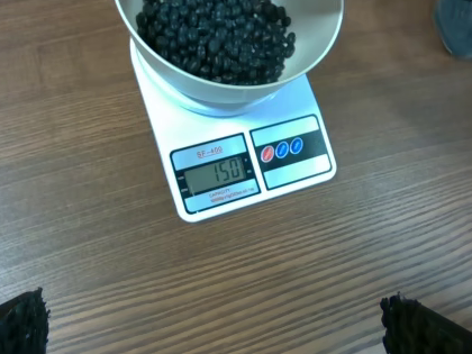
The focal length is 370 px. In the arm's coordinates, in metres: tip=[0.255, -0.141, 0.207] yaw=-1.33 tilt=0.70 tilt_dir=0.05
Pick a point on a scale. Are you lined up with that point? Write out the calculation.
Scale: at (247, 152)
Spot straight below the gripper: (180, 284)
Gap right in the picture ≈ 0.052 m
Gap up in the picture ≈ 0.113 m
Picture right, in the arm's axes = (cos(yaw), sin(yaw)) = (cos(-1.33), sin(-1.33)) = (0.238, -0.971)
Picture up, in the arm's axes = (-sin(yaw), cos(yaw)) = (0.971, 0.238)
Move = gap right × picture right + gap up × picture up = 0.052 × (0.238, -0.971) + 0.113 × (0.971, 0.238) = (0.122, -0.024) m
New position = tip + move = (0.255, -0.141) + (0.122, -0.024) = (0.377, -0.165) m
Length of the move = √(0.122² + (-0.024)²) = 0.124 m
Lined up (within 0.02 m)? 0.124 ≥ 0.02, so no
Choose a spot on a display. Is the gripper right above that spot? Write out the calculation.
Display: at (219, 173)
Spot straight below the gripper: (180, 284)
Gap right in the picture ≈ 0.029 m
Gap up in the picture ≈ 0.092 m
Picture right, in the arm's axes = (cos(yaw), sin(yaw)) = (cos(-1.33), sin(-1.33)) = (0.238, -0.971)
Picture up, in the arm's axes = (-sin(yaw), cos(yaw)) = (0.971, 0.238)
Move = gap right × picture right + gap up × picture up = 0.029 × (0.238, -0.971) + 0.092 × (0.971, 0.238) = (0.096, -0.006) m
New position = tip + move = (0.255, -0.141) + (0.096, -0.006) = (0.351, -0.147) m
Length of the move = √(0.096² + (-0.006)²) = 0.096 m
Lined up (within 0.02 m)? 0.096 ≥ 0.02, so no
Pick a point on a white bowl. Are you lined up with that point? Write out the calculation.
White bowl: at (311, 0)
Spot straight below the gripper: (180, 284)
Gap right in the picture ≈ 0.094 m
Gap up in the picture ≈ 0.229 m
Picture right, in the arm's axes = (cos(yaw), sin(yaw)) = (cos(-1.33), sin(-1.33)) = (0.238, -0.971)
Picture up, in the arm's axes = (-sin(yaw), cos(yaw)) = (0.971, 0.238)
Move = gap right × picture right + gap up × picture up = 0.094 × (0.238, -0.971) + 0.229 × (0.971, 0.238) = (0.245, -0.037) m
New position = tip + move = (0.255, -0.141) + (0.245, -0.037) = (0.500, -0.178) m
Length of the move = √(0.245² + (-0.037)²) = 0.248 m
Lined up (within 0.02 m)? 0.248 ≥ 0.02, so no
